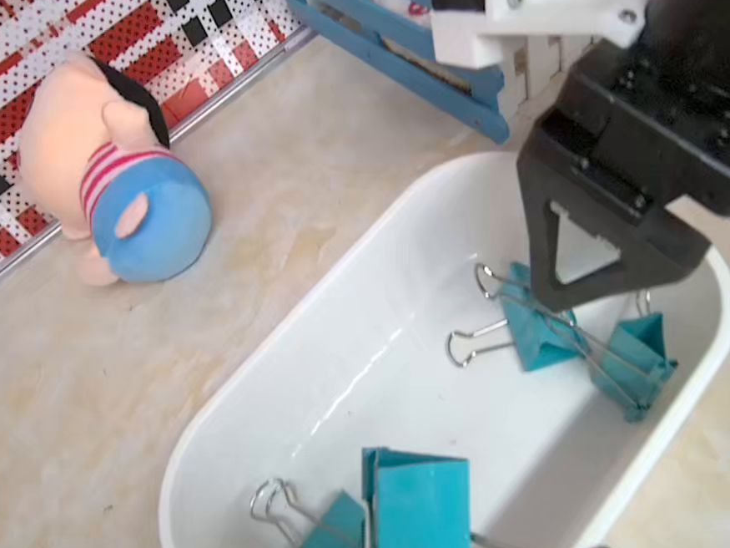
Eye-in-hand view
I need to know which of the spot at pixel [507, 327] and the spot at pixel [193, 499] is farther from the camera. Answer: The spot at pixel [507, 327]
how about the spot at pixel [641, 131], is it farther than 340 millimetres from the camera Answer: No
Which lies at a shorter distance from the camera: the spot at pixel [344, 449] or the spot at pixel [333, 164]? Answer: The spot at pixel [344, 449]
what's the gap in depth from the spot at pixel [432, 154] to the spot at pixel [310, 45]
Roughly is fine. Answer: Approximately 128 millimetres
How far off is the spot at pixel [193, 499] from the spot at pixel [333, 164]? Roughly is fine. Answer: Approximately 256 millimetres
